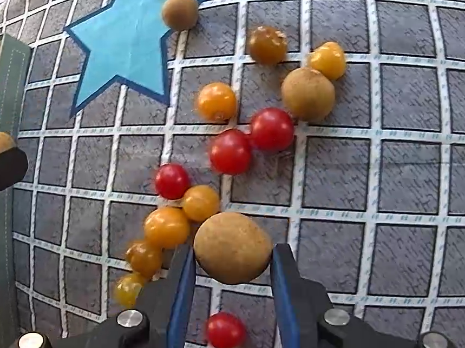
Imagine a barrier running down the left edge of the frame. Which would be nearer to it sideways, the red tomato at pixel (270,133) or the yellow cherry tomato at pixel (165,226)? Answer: The yellow cherry tomato.
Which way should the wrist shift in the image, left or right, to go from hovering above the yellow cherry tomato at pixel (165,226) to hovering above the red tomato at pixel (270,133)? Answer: Right.
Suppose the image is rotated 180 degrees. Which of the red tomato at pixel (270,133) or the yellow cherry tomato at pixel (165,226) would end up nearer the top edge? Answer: The yellow cherry tomato.
